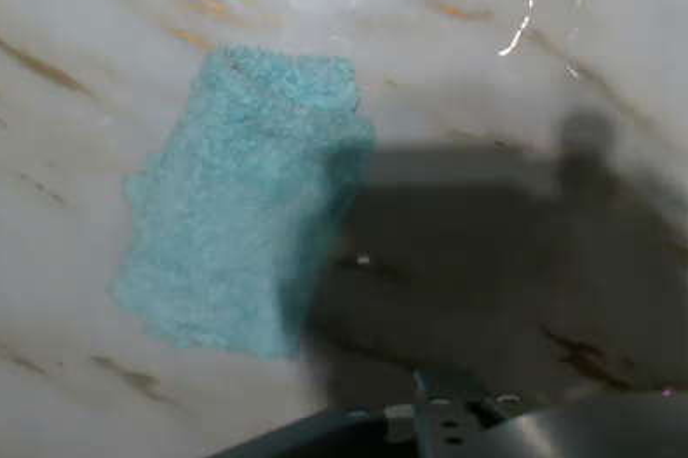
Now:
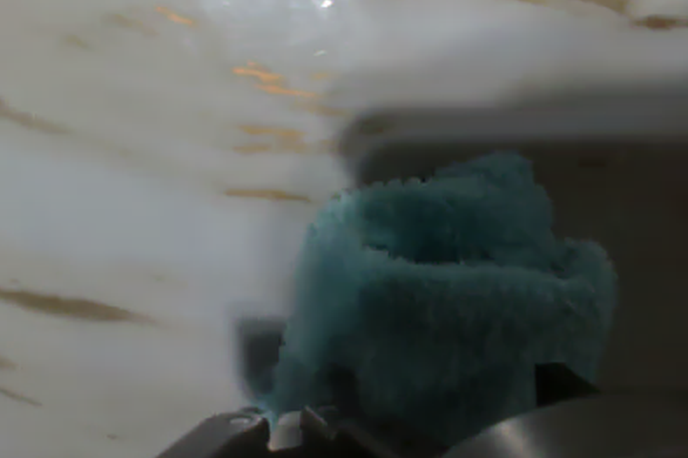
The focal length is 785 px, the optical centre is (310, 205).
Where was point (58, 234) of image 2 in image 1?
[55, 22]
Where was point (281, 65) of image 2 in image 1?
out of view
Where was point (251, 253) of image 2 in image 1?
[173, 74]
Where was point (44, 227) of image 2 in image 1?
[48, 15]
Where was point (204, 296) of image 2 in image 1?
[135, 92]
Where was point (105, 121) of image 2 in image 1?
out of view
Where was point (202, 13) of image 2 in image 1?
out of view
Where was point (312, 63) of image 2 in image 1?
out of view
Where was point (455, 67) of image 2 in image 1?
out of view
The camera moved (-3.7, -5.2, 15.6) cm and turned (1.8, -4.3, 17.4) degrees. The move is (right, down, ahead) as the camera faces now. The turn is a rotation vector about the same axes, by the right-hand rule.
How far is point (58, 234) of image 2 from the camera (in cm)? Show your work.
Match in image 1: (55, 22)
Lens distortion: small
Without the rotation = (55, 22) rotated by (-1.8, 4.3, -17.4) degrees = (81, 125)
Parallax in y = 125 - 234 = -109 px
Pixels from centre = 125 - 205 = -80 px
Depth = (focal length * move down - pixels from centre * move ahead) / parallax = (785 * (-5.2) - (-80) * 15.6) / (-109) = (-4082 - (-1248)) / (-109) = -2834 / (-109) = 26.0 cm
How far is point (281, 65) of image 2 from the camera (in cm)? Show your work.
Match in image 1: out of view, so can't triangulate
Estimated depth: about 25.1 cm
